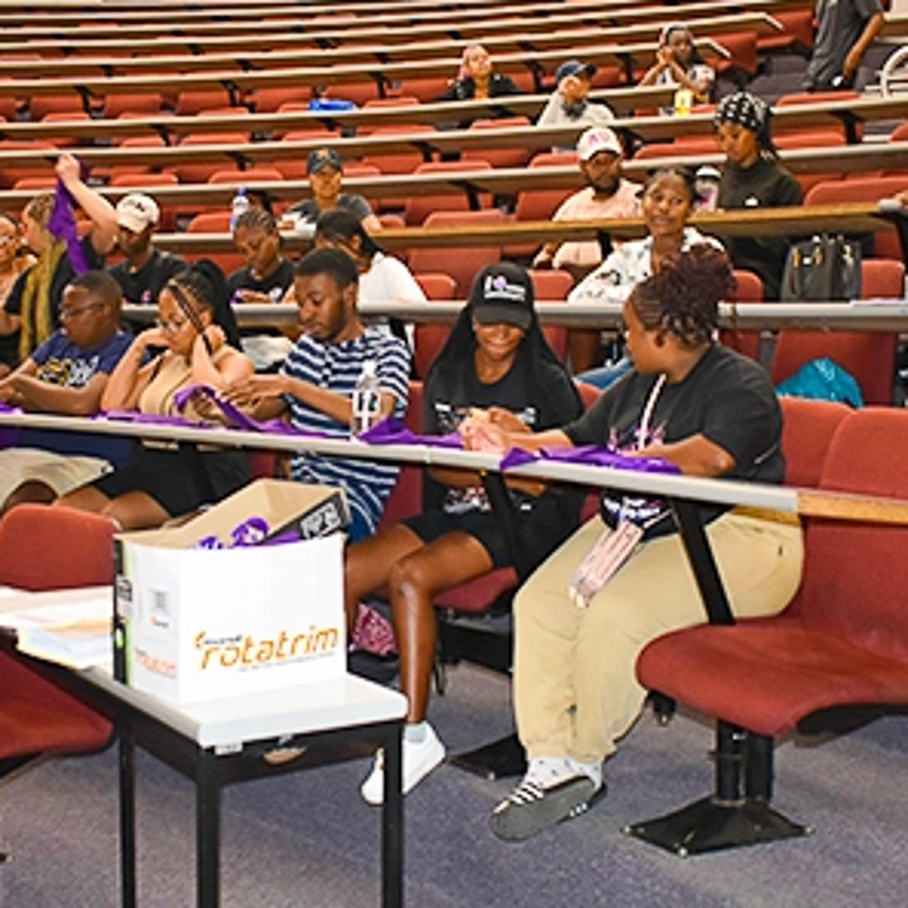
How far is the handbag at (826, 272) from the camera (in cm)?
375.6
